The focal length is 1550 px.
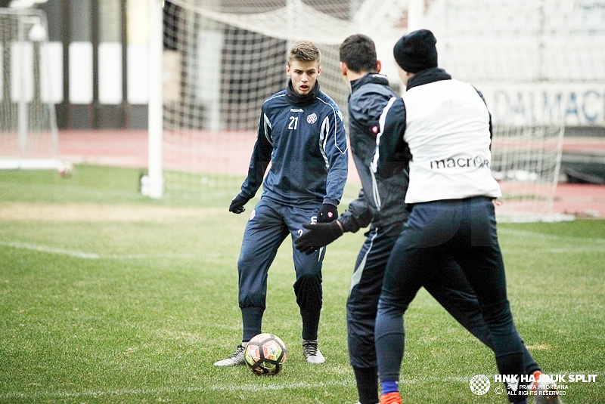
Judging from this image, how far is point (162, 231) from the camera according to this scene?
22.5 m

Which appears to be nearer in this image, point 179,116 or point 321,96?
point 321,96

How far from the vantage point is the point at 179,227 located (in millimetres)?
23297

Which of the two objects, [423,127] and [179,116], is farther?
[179,116]

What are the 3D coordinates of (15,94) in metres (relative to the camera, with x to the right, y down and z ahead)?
(-10.10, -3.78, 54.44)

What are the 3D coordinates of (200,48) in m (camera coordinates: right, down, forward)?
(-4.22, -6.37, 64.19)

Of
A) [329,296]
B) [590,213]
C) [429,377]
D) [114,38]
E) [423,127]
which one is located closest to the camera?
[423,127]

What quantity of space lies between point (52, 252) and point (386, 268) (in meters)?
11.4

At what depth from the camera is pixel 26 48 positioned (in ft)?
178

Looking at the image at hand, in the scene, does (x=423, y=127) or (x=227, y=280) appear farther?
(x=227, y=280)

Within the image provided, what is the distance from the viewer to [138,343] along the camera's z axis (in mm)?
11500

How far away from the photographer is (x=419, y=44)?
25.8 ft

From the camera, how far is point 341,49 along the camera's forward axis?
28.8 ft

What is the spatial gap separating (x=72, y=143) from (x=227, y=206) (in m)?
34.0

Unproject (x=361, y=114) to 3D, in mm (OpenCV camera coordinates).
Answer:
(311, -466, 8219)

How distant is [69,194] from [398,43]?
23.5 m

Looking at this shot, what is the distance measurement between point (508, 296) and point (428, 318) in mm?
1777

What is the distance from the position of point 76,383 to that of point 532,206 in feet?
64.1

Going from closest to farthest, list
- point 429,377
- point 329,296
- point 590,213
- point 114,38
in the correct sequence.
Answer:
1. point 429,377
2. point 329,296
3. point 590,213
4. point 114,38

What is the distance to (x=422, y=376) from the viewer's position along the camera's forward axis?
396 inches

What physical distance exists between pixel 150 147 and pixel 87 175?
10256 mm

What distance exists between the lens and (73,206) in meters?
27.5

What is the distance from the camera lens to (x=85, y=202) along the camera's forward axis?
28719 millimetres
